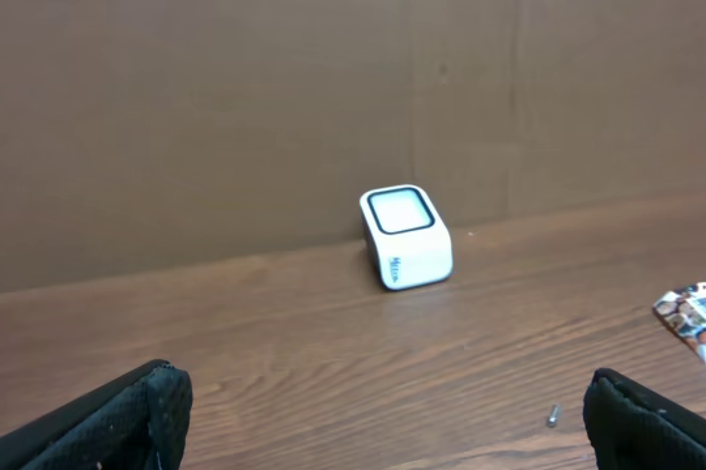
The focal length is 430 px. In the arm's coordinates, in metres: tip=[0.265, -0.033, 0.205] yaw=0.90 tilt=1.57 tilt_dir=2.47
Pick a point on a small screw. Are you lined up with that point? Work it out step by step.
Small screw: at (556, 409)
Going straight down, the gripper lands: below the picture
Error right in the picture ≈ 0.128 m
Error up in the picture ≈ 0.175 m
Picture right, in the arm's axes = (cos(yaw), sin(yaw)) = (cos(0.90), sin(0.90)) = (0.622, 0.783)
Picture up, in the arm's axes = (-sin(yaw), cos(yaw)) = (-0.783, 0.622)
Move = error right × picture right + error up × picture up = 0.128 × (0.622, 0.783) + 0.175 × (-0.783, 0.622) = (-0.057, 0.209) m
New position = tip + move = (0.265, -0.033) + (-0.057, 0.209) = (0.208, 0.176) m
Distance to move = √((-0.057)² + 0.209²) = 0.217 m
Lined up (within 0.02 m)? 0.217 ≥ 0.02, so no
